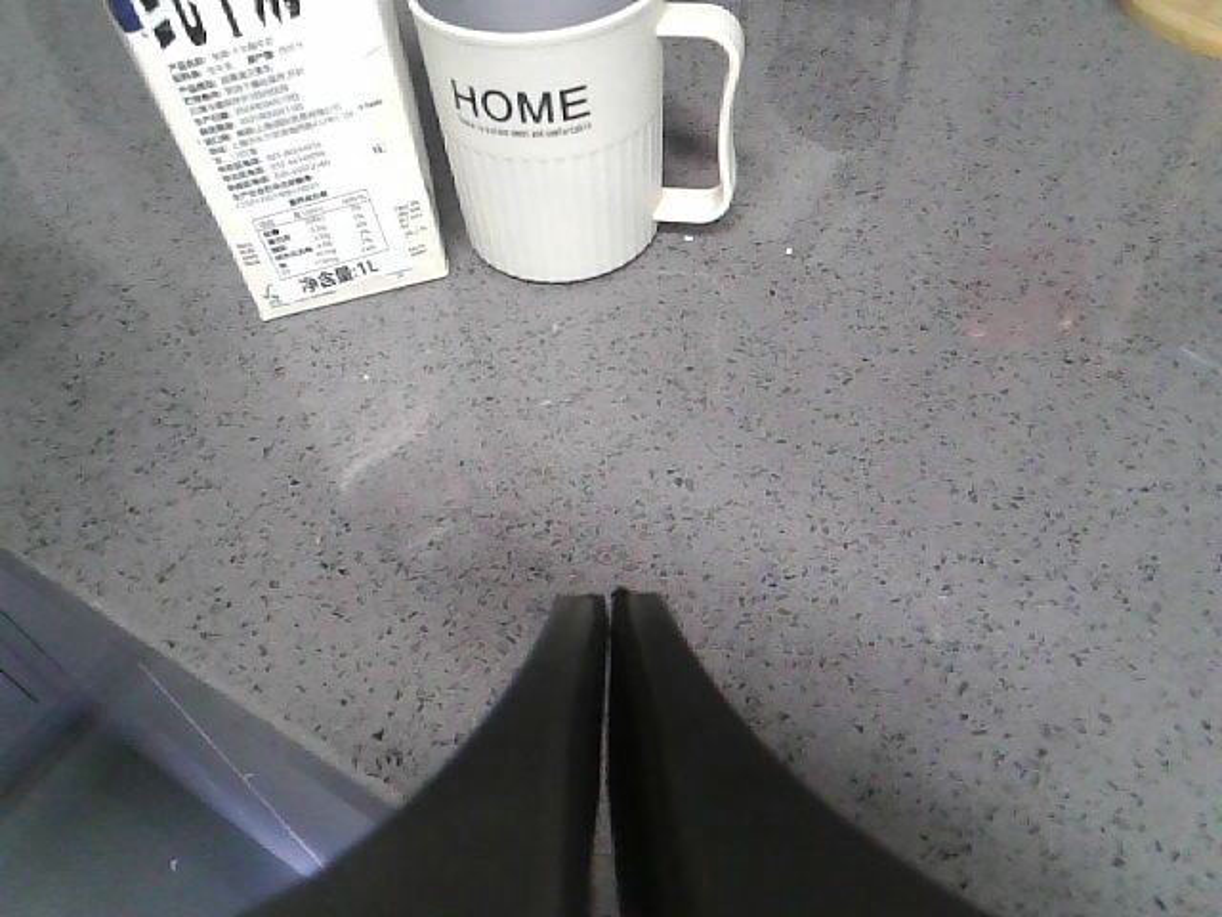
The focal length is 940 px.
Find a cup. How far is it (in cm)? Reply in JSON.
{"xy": [545, 86], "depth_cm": 28.9}
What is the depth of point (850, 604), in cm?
25.8
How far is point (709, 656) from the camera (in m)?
0.250
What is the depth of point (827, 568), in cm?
26.5
